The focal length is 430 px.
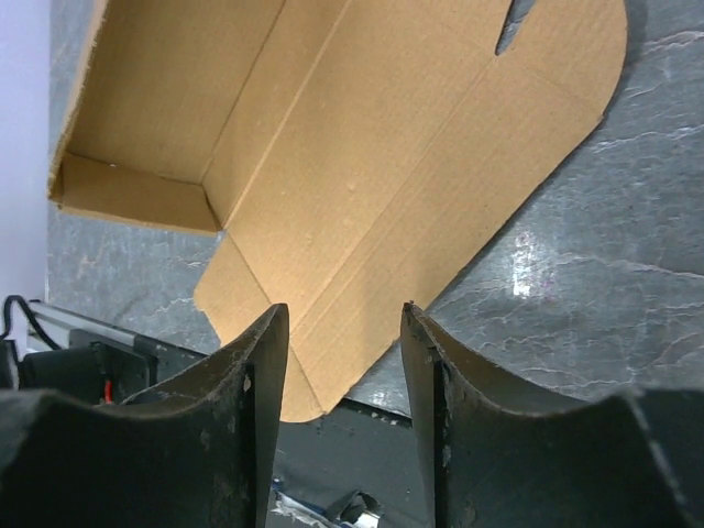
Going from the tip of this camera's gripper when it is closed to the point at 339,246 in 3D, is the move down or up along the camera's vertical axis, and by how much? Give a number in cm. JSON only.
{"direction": "up", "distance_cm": 2.7}

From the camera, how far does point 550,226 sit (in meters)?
0.154

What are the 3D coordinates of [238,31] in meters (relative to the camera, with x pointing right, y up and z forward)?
(-0.065, 0.135, 0.247)

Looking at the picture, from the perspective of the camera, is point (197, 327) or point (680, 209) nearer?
point (680, 209)

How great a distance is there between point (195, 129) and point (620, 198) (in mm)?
238

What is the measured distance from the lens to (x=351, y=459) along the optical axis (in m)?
0.214

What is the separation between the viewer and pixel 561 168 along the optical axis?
0.152 m

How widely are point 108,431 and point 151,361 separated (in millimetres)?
340

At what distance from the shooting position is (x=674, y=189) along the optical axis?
0.429ft

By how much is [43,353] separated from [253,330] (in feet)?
1.145

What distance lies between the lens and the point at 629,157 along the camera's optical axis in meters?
0.138

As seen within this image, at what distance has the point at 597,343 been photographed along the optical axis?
14.4cm

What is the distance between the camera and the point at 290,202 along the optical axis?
0.801ft

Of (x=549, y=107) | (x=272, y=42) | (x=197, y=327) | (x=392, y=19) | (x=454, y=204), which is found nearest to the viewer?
(x=549, y=107)

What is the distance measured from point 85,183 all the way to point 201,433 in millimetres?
227

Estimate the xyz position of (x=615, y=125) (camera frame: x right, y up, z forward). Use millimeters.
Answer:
(88, 46, 141)

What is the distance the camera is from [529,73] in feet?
0.515

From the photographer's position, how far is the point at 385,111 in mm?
201

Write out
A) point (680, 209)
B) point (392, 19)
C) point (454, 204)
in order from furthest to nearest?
1. point (392, 19)
2. point (454, 204)
3. point (680, 209)

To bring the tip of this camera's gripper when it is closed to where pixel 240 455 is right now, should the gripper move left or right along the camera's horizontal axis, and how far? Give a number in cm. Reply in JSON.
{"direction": "left", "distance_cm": 1.9}

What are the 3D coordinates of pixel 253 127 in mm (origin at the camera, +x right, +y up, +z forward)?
(-60, 86, 267)

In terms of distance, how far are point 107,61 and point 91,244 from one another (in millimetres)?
298

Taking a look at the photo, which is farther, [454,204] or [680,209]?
[454,204]

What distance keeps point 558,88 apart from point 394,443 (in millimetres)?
161

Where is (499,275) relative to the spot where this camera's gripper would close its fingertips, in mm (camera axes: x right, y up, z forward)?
(60, 14, 17)

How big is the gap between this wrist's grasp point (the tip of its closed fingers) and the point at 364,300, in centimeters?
5.9

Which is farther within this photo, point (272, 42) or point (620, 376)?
point (272, 42)
